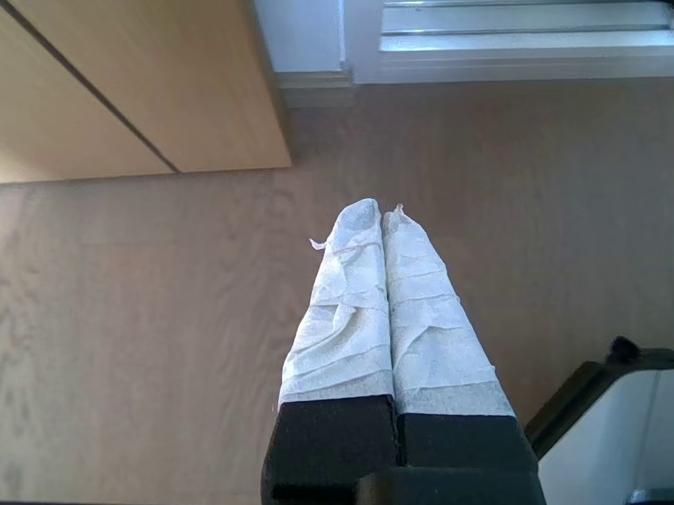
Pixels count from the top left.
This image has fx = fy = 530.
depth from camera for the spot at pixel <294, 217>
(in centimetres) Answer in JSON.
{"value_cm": 74.9}
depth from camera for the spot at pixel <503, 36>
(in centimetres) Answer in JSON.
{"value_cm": 71.4}
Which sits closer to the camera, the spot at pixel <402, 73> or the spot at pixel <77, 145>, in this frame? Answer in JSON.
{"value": "spot at pixel <77, 145>"}
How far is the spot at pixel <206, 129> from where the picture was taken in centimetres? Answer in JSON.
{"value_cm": 59.0}
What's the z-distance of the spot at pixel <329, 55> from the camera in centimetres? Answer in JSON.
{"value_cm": 67.3}
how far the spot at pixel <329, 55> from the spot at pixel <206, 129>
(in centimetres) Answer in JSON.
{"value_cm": 19.7}
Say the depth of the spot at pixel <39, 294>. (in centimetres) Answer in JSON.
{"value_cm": 72.1}
